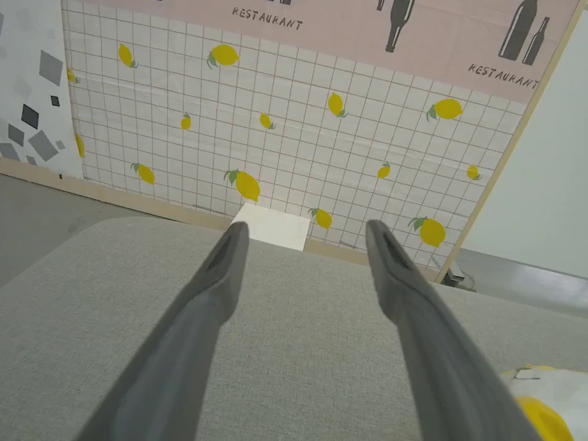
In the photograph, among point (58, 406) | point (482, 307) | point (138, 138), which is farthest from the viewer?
point (138, 138)

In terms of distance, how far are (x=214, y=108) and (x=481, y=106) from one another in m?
0.70

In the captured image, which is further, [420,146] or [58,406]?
[420,146]

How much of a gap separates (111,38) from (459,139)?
37.90 inches

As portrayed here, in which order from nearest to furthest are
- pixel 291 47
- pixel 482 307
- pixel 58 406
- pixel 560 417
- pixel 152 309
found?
pixel 560 417 → pixel 58 406 → pixel 152 309 → pixel 482 307 → pixel 291 47

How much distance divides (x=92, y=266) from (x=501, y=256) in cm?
129.4

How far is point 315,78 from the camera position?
74.5cm

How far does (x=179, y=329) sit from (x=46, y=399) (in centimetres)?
24.4

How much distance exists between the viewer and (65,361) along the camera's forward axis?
0.24 metres

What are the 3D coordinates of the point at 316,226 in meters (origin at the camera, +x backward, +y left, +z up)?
(-0.959, -0.075, -0.016)

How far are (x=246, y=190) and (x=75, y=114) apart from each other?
576 mm

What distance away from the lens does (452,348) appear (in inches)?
2.43

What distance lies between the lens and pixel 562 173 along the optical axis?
3.092ft

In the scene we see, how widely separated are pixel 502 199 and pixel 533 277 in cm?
39.3

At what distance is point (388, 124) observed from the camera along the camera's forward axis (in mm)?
775

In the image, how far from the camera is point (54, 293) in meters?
0.31

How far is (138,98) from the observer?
83.5 centimetres

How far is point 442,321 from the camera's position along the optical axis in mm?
67

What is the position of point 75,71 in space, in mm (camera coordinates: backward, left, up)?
(-822, 629, 428)

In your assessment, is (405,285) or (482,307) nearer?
(405,285)

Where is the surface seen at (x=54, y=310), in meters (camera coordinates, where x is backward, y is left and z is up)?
(-0.287, 0.233, -0.088)

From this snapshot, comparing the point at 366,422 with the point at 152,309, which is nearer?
the point at 366,422

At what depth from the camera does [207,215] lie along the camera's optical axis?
39.48 inches
